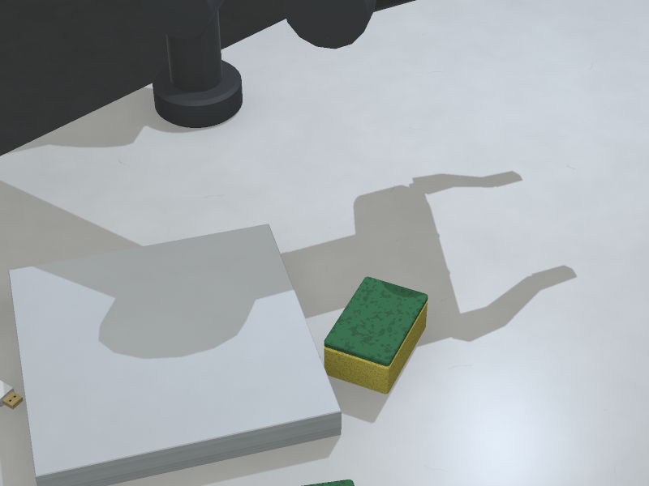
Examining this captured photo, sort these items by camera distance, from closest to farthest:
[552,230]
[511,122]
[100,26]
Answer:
[552,230]
[511,122]
[100,26]

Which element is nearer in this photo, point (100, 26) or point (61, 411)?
point (61, 411)

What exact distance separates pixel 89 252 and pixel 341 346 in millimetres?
293

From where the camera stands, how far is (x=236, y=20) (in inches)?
132.27

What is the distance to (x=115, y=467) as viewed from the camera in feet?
3.139

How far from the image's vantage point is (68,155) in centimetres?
129.9

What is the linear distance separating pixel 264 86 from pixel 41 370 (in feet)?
1.630

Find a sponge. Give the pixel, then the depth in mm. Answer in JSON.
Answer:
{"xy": [376, 334], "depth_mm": 1037}

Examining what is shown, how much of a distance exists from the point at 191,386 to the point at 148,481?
0.276 feet

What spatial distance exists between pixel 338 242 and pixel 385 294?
0.425 ft

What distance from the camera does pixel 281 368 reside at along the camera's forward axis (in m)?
1.022

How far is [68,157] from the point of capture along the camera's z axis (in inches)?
51.01

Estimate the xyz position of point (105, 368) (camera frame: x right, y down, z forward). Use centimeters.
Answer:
(-18.1, 10.3, 102.4)

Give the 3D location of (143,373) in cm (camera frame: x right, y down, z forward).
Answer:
(-14.9, 10.8, 101.9)

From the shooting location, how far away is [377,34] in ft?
4.857

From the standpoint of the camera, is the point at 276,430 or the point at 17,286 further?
the point at 17,286

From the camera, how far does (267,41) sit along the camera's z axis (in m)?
1.469

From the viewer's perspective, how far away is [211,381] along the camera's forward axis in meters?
1.012
